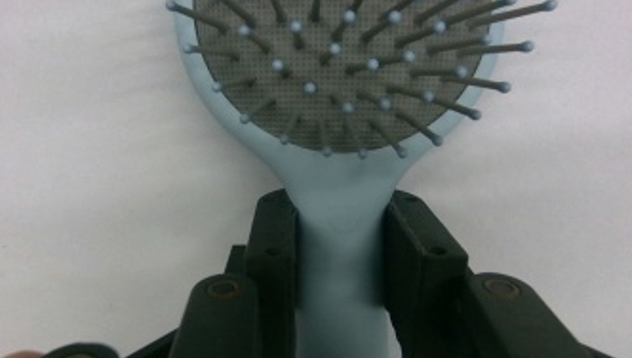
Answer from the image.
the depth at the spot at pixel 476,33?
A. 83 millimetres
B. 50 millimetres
A.
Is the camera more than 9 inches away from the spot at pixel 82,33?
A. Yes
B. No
B.
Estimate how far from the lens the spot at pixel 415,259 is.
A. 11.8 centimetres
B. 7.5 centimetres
B.
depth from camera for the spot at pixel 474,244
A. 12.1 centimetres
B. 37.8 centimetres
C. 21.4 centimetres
A.
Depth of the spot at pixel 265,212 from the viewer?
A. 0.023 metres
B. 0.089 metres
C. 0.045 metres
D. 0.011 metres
B.
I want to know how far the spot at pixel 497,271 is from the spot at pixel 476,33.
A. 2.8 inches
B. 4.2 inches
A.
